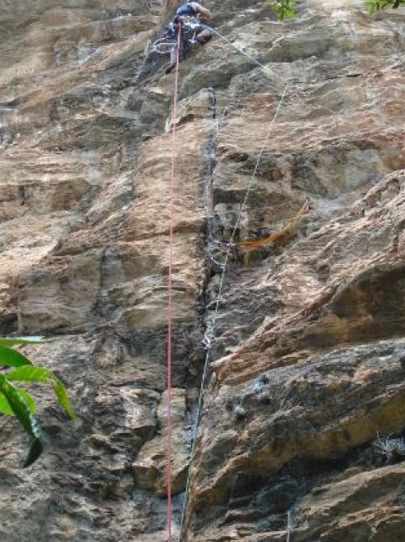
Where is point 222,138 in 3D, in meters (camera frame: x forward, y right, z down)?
(7.78, 0.17, -1.12)

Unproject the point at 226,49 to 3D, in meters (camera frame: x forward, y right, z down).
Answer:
(9.49, 0.24, -2.27)

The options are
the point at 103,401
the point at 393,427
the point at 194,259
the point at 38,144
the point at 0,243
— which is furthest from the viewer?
the point at 38,144

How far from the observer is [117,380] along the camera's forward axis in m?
5.32

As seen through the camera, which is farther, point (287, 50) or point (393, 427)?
point (287, 50)

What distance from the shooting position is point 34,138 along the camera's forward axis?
9604 millimetres

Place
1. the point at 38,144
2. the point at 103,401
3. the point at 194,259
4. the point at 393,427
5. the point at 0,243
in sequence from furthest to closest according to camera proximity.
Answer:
the point at 38,144 > the point at 0,243 > the point at 194,259 > the point at 103,401 > the point at 393,427

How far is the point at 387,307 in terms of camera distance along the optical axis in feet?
15.2

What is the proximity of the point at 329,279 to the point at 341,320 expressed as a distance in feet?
2.78

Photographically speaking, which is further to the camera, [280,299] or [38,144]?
[38,144]

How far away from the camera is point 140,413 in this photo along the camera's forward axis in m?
5.07

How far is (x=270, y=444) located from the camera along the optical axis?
4.02 m

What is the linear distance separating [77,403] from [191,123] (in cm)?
389

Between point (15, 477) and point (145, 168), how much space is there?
12.2ft

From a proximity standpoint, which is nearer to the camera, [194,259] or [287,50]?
[194,259]

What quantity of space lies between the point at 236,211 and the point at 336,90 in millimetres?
1995

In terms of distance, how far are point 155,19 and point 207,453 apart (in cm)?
946

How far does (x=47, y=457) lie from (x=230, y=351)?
124 centimetres

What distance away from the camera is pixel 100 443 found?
4.86m

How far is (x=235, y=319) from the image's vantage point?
18.3ft

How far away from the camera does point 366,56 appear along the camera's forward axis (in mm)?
8679

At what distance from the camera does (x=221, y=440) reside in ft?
14.0

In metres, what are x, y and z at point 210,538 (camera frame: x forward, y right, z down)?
(3.86, 0.03, 1.12)
